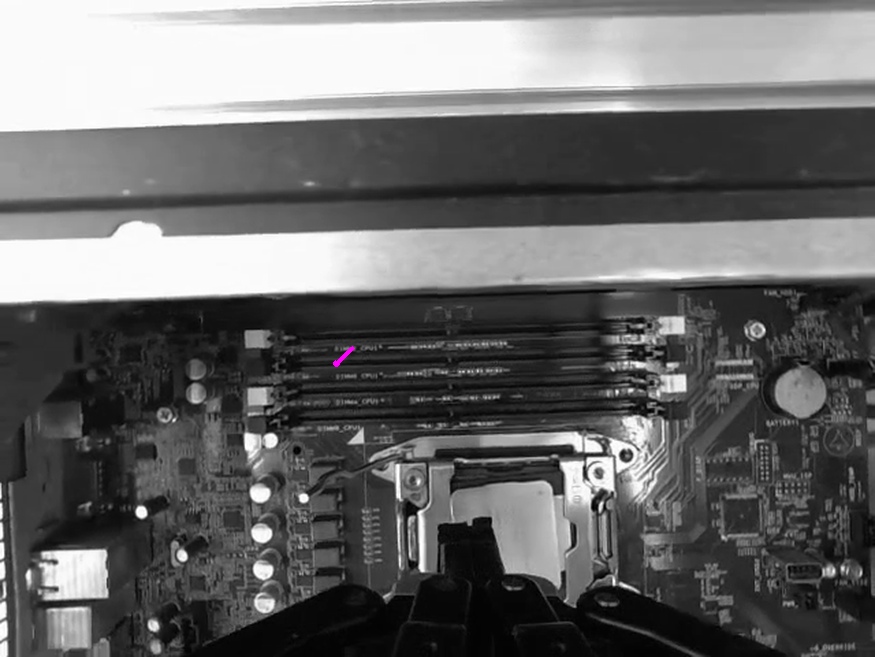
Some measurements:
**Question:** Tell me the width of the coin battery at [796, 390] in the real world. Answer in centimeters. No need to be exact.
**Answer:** 2

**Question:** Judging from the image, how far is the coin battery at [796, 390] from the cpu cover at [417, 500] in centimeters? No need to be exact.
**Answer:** 15

